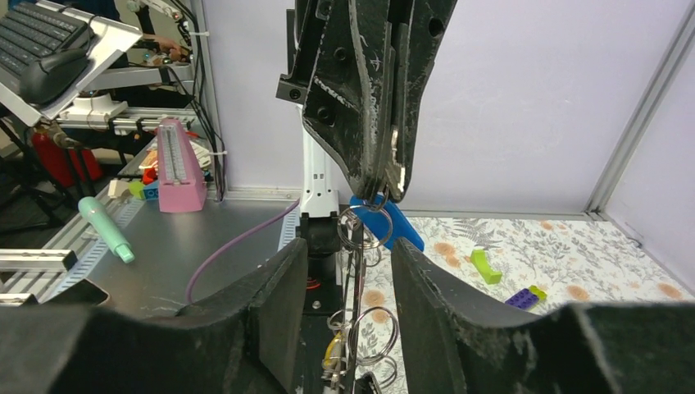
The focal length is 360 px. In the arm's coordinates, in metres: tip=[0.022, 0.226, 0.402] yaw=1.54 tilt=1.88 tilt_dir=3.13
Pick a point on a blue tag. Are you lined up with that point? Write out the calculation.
Blue tag: pixel (372, 219)
Where the gripper would land if lowered straight down: (349, 244)
Offset right in the image ≈ 0.009 m
Offset up in the image ≈ 0.001 m
Image right, in the arm's axes = (cos(yaw), sin(yaw)) = (cos(1.54), sin(1.54)) = (0.031, 1.000)
Image up, in the arm's axes = (-sin(yaw), cos(yaw)) = (-1.000, 0.031)
Move = offset right × image right + offset up × image up = 0.009 × (0.031, 1.000) + 0.001 × (-1.000, 0.031) = (-0.001, 0.009) m
Target = tip + move = (0.022, 0.226) + (-0.001, 0.009) = (0.021, 0.235) m
Length of the move = √((-0.001)² + 0.009²) = 0.009 m
Lined up (within 0.02 m)? 0.009 < 0.02, so yes
